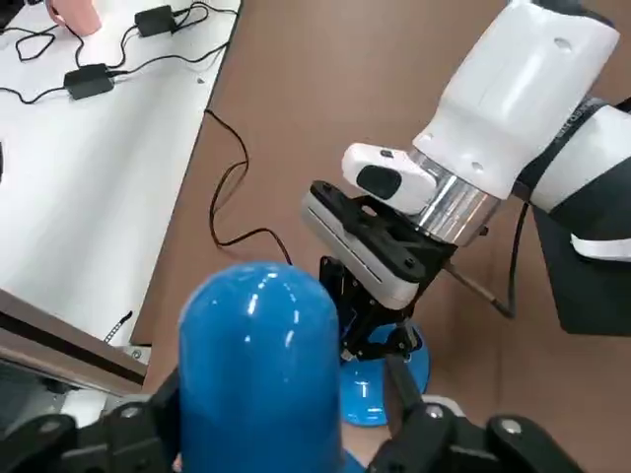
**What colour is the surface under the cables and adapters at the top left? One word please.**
White

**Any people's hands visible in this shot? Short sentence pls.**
No, there aren't any hands in view.

**nearer the camera? the surface at (205, 268) or the surface at (265, 415)**
The surface at (265, 415).

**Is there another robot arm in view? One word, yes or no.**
Yes

**Is the spot at (259, 355) nearer than 200 mm to the camera or not?**
Yep.

